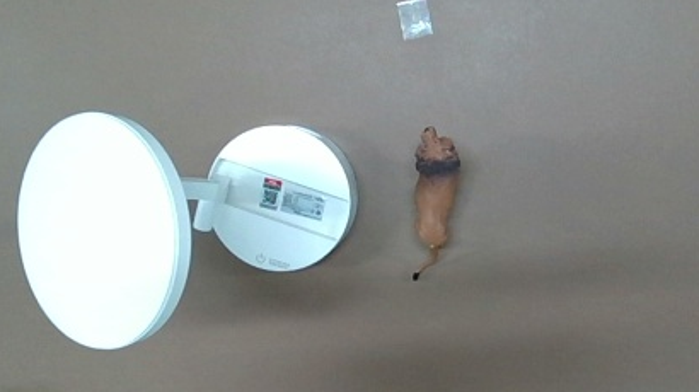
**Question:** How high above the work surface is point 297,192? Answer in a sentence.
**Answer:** Measured up from the work surface, point 297,192 is at 3.1 centimeters.

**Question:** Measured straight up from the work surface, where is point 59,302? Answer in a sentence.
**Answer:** Measured up from the work surface, point 59,302 is at 23.2 centimeters.

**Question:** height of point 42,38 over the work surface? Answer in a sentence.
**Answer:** Point 42,38 is 0.0 centimeters above the work surface.

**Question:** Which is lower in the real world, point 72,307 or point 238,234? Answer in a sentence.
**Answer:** Of point 72,307 and point 238,234, point 238,234 is lower.

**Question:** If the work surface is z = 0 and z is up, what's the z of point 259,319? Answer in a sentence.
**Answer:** Measured up from the work surface, point 259,319 is at 0.0 centimeters.

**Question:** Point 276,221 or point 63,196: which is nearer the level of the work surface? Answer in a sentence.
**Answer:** The one that's lower is point 276,221.

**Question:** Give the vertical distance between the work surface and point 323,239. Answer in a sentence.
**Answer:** Measured up from the work surface, point 323,239 is at 3.1 centimeters.

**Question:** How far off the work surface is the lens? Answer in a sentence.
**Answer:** The lens's height over the work surface is 54.7 centimeters.

